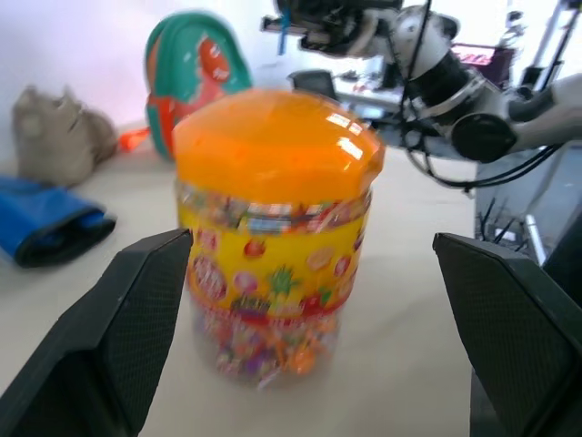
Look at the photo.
**Question:** I need to know which is nearer the camera, the surface at (400, 14) or the surface at (215, 291).
Options: the surface at (215, 291) | the surface at (400, 14)
**Answer:** the surface at (215, 291)

**Question:** Which lies at a shorter distance from the camera: the surface at (146, 78) or the surface at (356, 199)?
Options: the surface at (356, 199) | the surface at (146, 78)
**Answer:** the surface at (356, 199)

**Question:** What's the camera's distance to the surface at (505, 330)?
Options: 0.071 m | 0.104 m
**Answer:** 0.071 m

**Question:** What distance separates the surface at (97, 226) from the surface at (215, 291)?
Options: 0.511 m | 0.126 m | 0.254 m
**Answer:** 0.254 m

**Question:** Estimate the camera's range to the surface at (97, 226).
Options: 0.272 m | 0.412 m | 0.179 m
**Answer:** 0.412 m

**Question:** If I'm looking through this camera, how far away is the surface at (183, 222)?
Options: 0.143 m | 0.235 m
**Answer:** 0.235 m

**Question:** Measure how far the surface at (400, 14) and the surface at (505, 330) are from each other.
Options: 0.777 m | 0.355 m | 1.704 m | 0.162 m
**Answer:** 0.355 m

**Question:** Judging from the image, how far is the surface at (146, 78) from the surface at (183, 222)?
Options: 0.459 m | 0.678 m
**Answer:** 0.459 m

